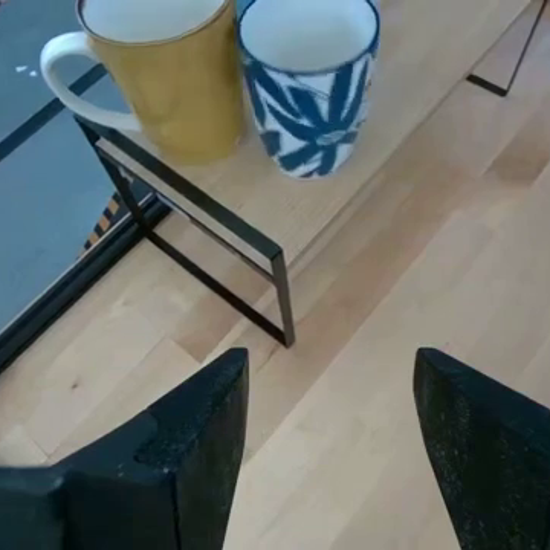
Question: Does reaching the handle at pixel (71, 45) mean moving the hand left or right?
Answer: left

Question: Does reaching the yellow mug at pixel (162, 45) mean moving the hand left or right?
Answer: left

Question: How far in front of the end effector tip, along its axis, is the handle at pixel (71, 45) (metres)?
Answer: 0.242

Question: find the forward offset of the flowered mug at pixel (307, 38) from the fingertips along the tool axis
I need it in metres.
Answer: 0.245

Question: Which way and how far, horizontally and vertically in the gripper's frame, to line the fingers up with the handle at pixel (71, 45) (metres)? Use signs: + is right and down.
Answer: [-0.144, -0.089]

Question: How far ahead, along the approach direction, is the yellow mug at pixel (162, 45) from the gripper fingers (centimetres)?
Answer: 21.6

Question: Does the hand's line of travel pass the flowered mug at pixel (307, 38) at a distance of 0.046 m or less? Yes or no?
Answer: No.

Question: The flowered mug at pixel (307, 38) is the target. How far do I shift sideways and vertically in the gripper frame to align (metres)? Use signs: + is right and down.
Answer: [0.004, -0.092]

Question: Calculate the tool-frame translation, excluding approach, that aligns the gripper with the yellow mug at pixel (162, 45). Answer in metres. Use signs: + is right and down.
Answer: [-0.081, -0.086]

